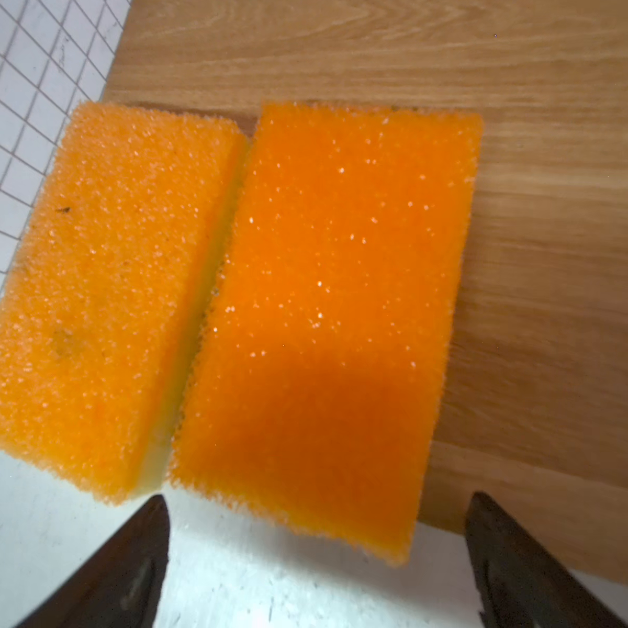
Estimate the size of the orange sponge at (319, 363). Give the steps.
True span ≈ 11.2 cm
Edge pixels: (285, 524), (373, 110)
Apparent span = √((373 - 285)² + (524 - 110)²) = 423 px
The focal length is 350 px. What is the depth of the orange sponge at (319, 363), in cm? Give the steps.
Depth = focal length · true span / apparent span = 350 · 11.2 / 423 = 9.3 cm
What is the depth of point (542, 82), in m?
0.117
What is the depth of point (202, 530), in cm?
12.6
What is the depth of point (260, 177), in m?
0.109
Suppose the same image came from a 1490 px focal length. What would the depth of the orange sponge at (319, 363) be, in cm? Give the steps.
Depth = focal length · true span / apparent span = 1490 · 11.2 / 423 = 39.5 cm
